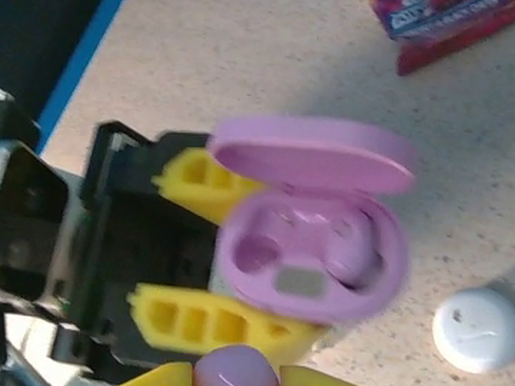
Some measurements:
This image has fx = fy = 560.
With only a small cloth at hand, which would be harder to cover completely, the lilac earbud located at 351,259 or the lilac charging case located at 325,167?
The lilac charging case

If this photo were mirrored side-to-side, on which side of centre would the lilac earbud located at 351,259 be: left or right?
Left

